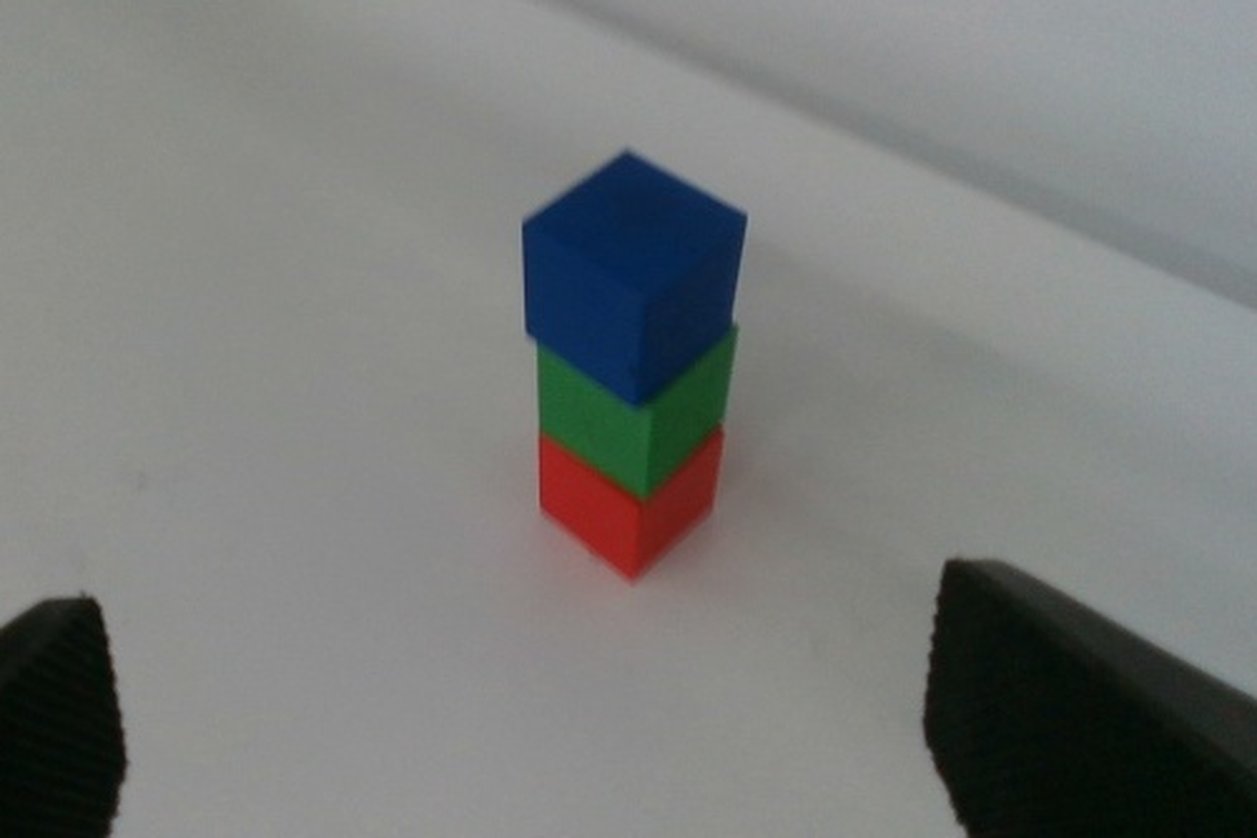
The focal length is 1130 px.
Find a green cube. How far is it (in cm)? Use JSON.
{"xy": [631, 440], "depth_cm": 37.8}
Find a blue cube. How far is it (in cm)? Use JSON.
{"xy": [631, 244], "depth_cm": 34.1}
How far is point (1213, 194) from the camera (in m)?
0.57
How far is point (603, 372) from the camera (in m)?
0.37
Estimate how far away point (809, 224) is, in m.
0.56
